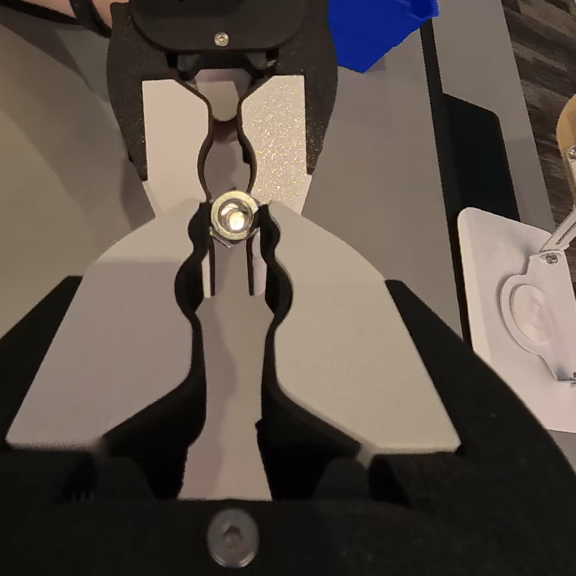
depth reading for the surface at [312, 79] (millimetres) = 170
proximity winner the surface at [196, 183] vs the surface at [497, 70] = surface at [196, 183]
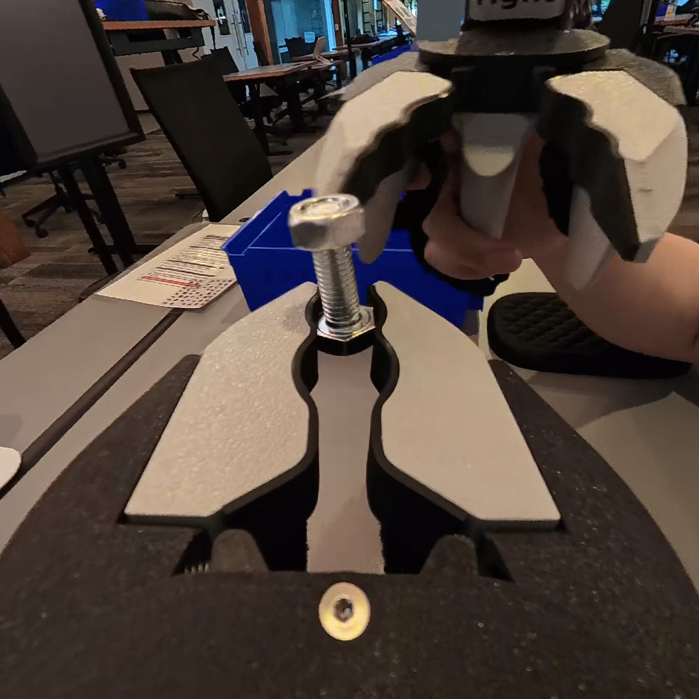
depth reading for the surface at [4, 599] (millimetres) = 56
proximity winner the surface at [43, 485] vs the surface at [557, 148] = surface at [557, 148]
